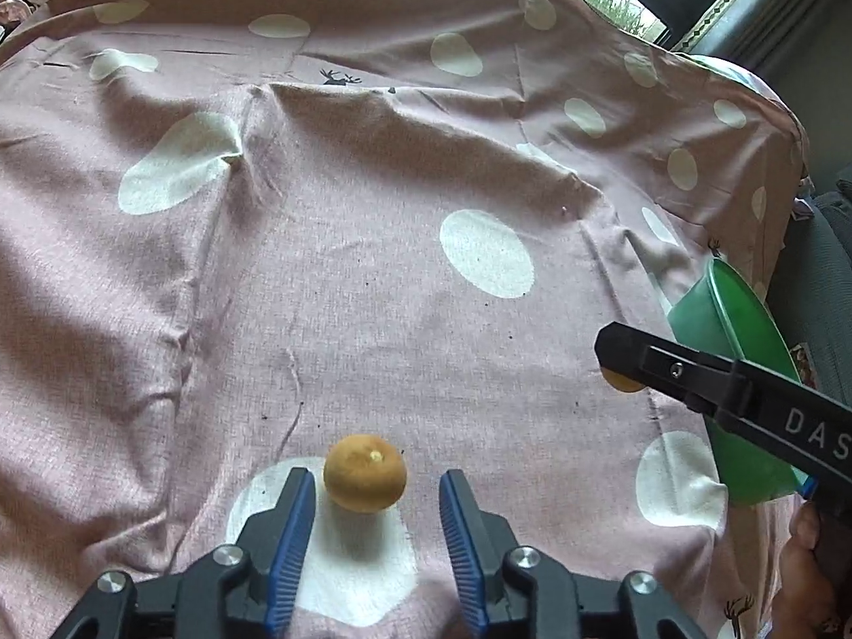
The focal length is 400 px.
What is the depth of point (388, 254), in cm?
20.1
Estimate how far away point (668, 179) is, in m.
0.44
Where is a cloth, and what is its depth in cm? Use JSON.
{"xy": [236, 213], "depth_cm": 16.0}
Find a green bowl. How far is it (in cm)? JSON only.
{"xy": [720, 316], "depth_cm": 18.5}
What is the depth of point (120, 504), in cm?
8.5
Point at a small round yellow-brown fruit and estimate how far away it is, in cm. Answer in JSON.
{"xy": [364, 473], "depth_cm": 11.9}
